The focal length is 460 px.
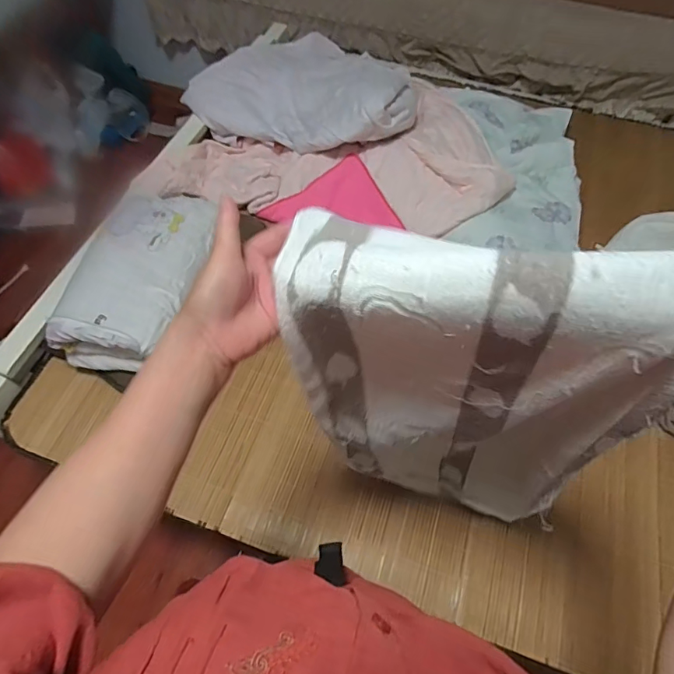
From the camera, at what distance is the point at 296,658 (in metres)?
0.236

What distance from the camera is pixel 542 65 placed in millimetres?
1328

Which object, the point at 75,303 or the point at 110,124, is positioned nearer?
the point at 75,303

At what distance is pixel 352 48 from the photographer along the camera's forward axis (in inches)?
58.52

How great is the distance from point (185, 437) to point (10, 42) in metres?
1.738

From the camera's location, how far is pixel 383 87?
1050mm

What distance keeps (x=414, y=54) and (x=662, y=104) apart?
740 millimetres

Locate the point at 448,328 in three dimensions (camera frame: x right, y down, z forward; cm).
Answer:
(7.9, -0.6, 32.6)

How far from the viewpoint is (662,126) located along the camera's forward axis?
1.356m

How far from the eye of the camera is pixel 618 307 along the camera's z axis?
10.64 inches

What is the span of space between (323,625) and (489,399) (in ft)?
0.771

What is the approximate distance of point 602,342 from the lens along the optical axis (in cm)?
29.0

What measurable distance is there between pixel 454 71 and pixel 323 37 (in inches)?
17.01

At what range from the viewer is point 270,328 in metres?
0.385

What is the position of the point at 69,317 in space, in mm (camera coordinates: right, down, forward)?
(-496, -35, 853)

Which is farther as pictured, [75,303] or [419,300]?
[75,303]

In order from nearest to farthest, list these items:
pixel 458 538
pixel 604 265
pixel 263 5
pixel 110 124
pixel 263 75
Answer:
pixel 604 265 < pixel 458 538 < pixel 263 75 < pixel 263 5 < pixel 110 124

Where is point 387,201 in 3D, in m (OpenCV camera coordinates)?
(0.120, -0.326, 1.103)

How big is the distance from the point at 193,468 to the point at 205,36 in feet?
4.900

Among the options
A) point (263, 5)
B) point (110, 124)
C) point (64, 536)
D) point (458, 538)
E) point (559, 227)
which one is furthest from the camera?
point (110, 124)

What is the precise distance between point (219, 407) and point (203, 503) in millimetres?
189

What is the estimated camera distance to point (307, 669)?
0.762 ft

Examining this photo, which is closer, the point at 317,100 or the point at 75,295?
the point at 75,295
